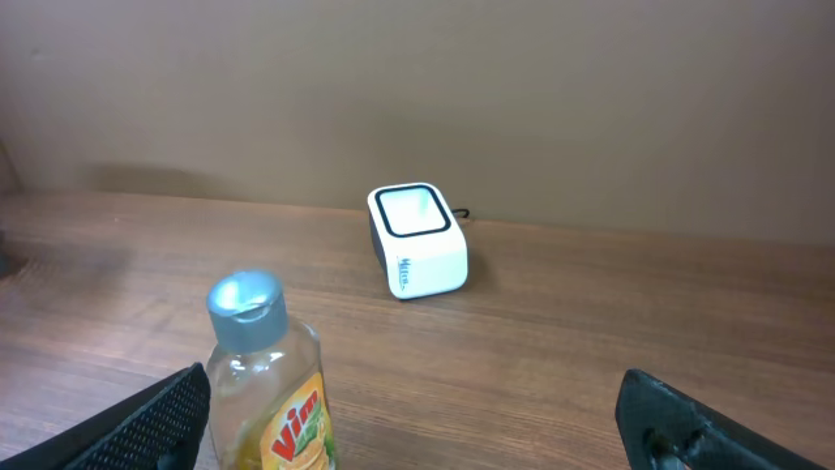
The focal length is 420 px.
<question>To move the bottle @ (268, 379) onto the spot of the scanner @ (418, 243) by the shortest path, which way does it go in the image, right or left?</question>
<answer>Right</answer>
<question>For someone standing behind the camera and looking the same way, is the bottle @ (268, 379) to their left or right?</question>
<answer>Left</answer>
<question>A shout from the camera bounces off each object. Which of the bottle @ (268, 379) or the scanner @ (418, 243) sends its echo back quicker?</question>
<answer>The bottle</answer>
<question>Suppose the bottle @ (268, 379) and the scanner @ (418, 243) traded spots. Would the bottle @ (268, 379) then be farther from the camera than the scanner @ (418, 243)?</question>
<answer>Yes</answer>
